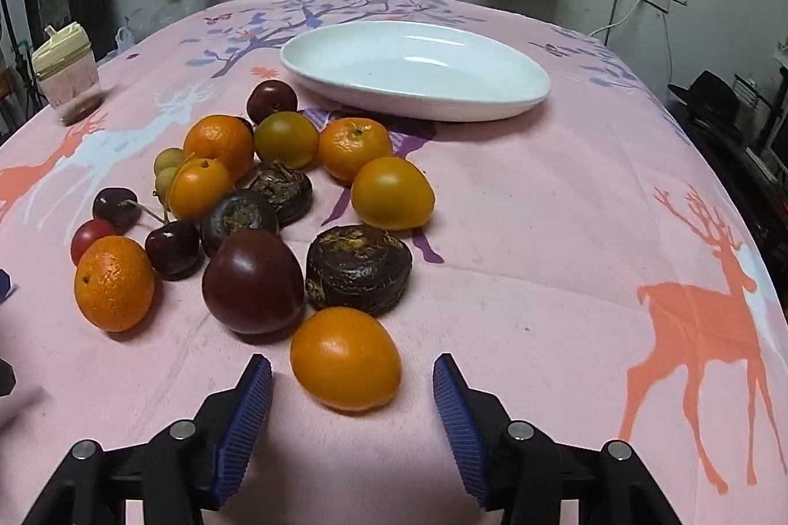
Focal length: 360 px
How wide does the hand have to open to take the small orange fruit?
34 millimeters.
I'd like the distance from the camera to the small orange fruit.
109 millimeters.
